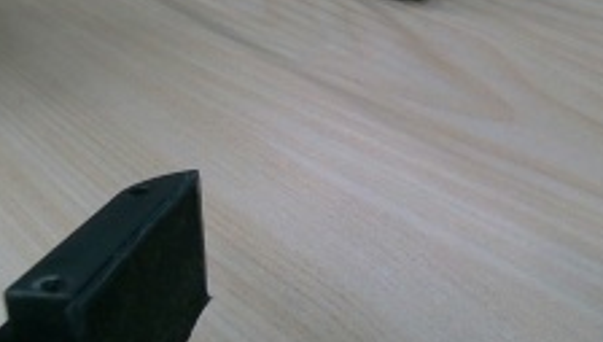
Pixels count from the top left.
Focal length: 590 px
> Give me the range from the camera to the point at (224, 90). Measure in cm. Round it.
approximately 20 cm
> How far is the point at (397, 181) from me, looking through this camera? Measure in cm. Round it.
approximately 16 cm
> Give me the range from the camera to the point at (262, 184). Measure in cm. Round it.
approximately 17 cm
